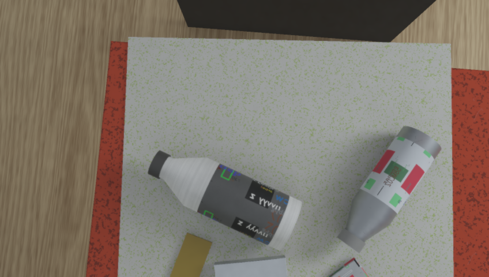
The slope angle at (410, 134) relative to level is 47°.
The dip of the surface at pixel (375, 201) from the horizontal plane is 21°.
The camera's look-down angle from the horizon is 86°.
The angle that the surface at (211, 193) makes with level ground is 4°.
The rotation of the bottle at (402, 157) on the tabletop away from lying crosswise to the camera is 54°.
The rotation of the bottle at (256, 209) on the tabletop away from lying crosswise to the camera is 25°.
